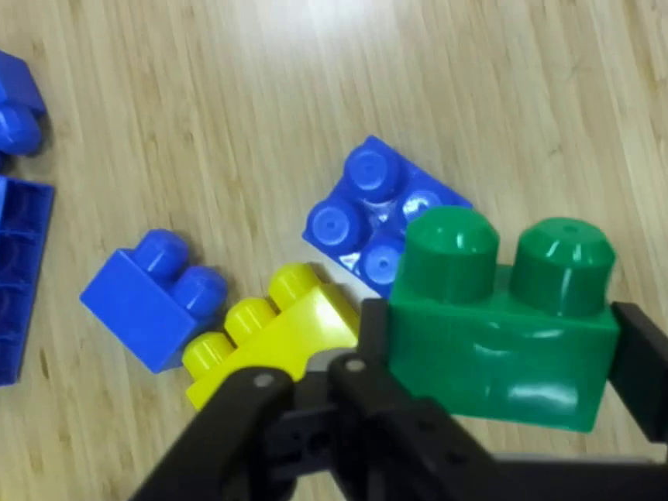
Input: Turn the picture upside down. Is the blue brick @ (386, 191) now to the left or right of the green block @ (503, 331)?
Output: right
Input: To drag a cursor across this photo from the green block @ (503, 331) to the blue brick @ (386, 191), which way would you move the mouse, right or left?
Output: left
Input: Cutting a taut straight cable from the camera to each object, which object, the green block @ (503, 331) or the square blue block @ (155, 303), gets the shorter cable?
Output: the green block
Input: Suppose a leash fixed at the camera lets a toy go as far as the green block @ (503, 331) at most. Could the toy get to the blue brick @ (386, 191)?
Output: no
